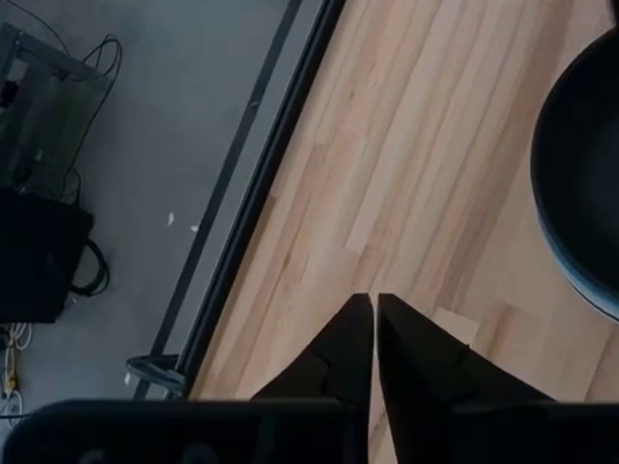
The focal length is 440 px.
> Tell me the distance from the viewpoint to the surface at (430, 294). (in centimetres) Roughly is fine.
41cm
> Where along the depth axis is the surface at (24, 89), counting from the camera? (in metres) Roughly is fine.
2.41m
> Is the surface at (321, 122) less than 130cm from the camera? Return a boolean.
True
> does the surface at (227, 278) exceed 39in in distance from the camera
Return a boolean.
False
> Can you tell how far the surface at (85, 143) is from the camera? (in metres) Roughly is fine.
2.45m
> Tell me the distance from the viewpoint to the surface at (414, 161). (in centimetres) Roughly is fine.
45cm
